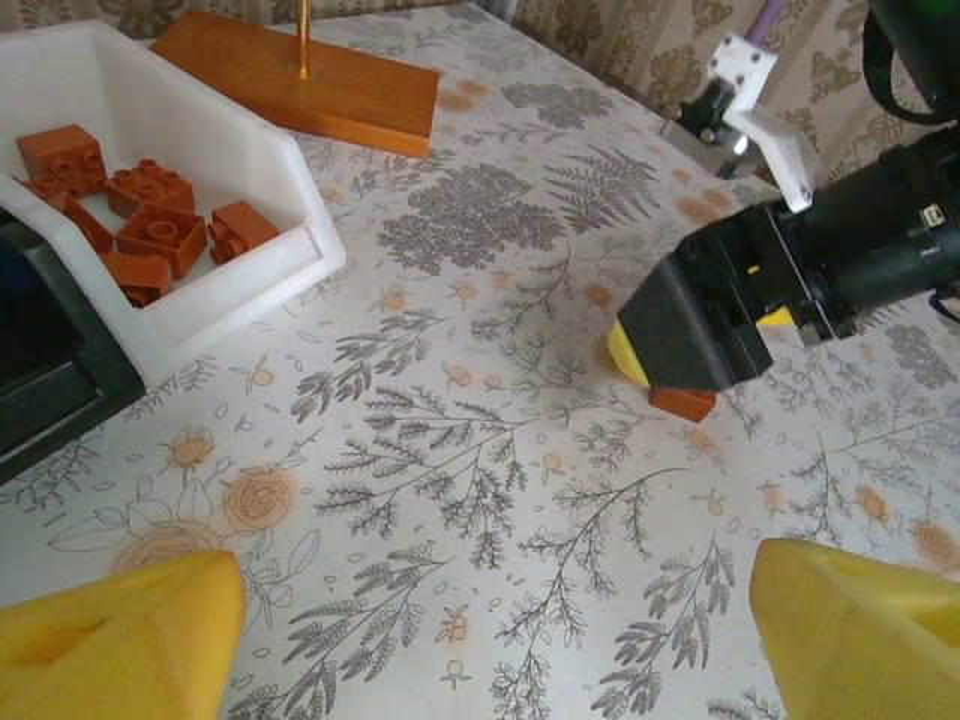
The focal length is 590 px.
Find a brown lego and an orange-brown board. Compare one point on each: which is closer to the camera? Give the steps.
Brown lego: at (65, 153), depth ≈ 30.5 cm
Orange-brown board: at (362, 98), depth ≈ 45.0 cm
Depths: 30.5 < 45.0
Closer: brown lego
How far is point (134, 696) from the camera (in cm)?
6.8
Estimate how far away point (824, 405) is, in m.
0.377
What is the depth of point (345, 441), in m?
0.273
